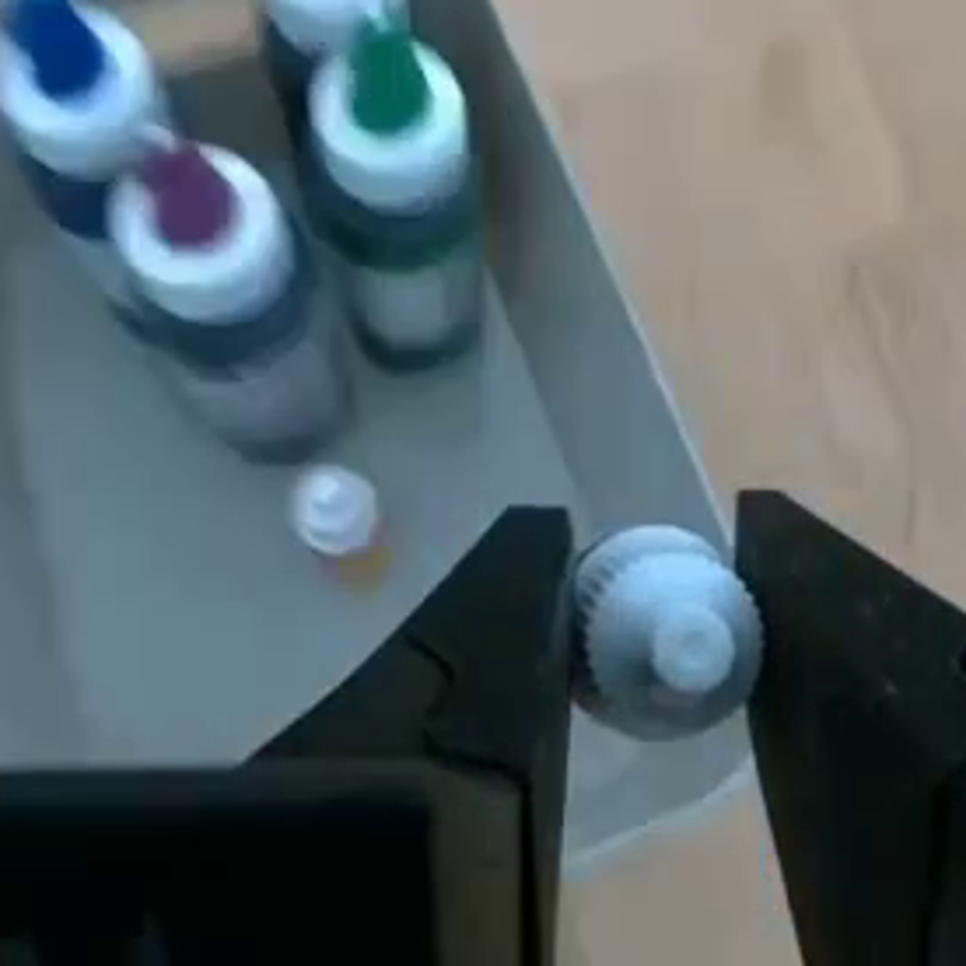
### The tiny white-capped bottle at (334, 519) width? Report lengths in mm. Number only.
20

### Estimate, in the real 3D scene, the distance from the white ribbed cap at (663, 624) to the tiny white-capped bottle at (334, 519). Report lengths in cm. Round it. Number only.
18

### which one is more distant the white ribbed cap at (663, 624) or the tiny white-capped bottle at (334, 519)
tiny white-capped bottle

